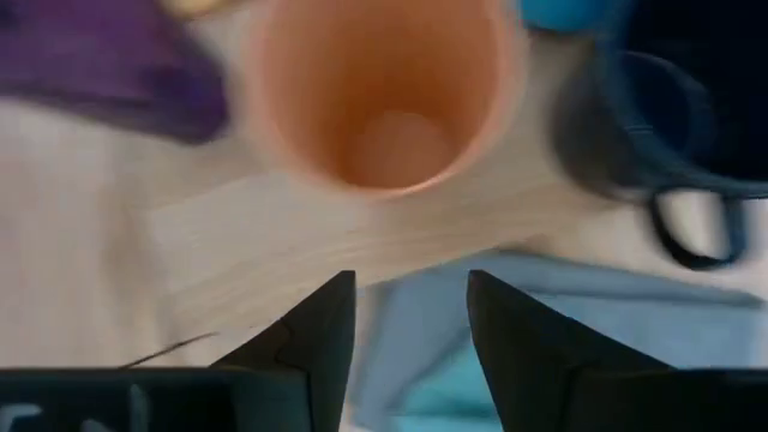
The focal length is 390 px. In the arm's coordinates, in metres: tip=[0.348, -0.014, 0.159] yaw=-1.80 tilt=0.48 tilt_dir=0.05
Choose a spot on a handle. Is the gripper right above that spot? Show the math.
Handle: pixel (697, 262)
Spot straight below the gripper: (428, 270)
Offset right in the picture ≈ 0.119 m
Offset up in the picture ≈ 0.006 m
Picture right, in the arm's axes = (cos(yaw), sin(yaw)) = (cos(-1.80), sin(-1.80)) = (-0.227, -0.974)
Picture up, in the arm's axes = (-sin(yaw), cos(yaw)) = (0.974, -0.227)
Move = offset right · picture right + offset up · picture up = 0.119 · (-0.227, -0.974) + 0.006 · (0.974, -0.227) = (-0.021, -0.117) m
Goal = tip + move = (0.348, -0.014) + (-0.021, -0.117) = (0.327, -0.131) m
Length of the move = √((-0.021)² + (-0.117)²) = 0.119 m
Lined up (within 0.02 m)? 0.119 ≥ 0.02, so no
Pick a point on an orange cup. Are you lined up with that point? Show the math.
Orange cup: pixel (361, 138)
Spot straight below the gripper: (428, 270)
Offset right in the picture ≈ -0.039 m
Offset up in the picture ≈ 0.080 m
Picture right, in the arm's axes = (cos(yaw), sin(yaw)) = (cos(-1.80), sin(-1.80)) = (-0.227, -0.974)
Picture up, in the arm's axes = (-sin(yaw), cos(yaw)) = (0.974, -0.227)
Move = offset right · picture right + offset up · picture up = -0.039 · (-0.227, -0.974) + 0.080 · (0.974, -0.227) = (0.087, 0.020) m
Goal = tip + move = (0.348, -0.014) + (0.087, 0.020) = (0.435, 0.006) m
Length of the move = √(0.087² + 0.020²) = 0.089 m
Lined up (within 0.02 m)? 0.089 ≥ 0.02, so no
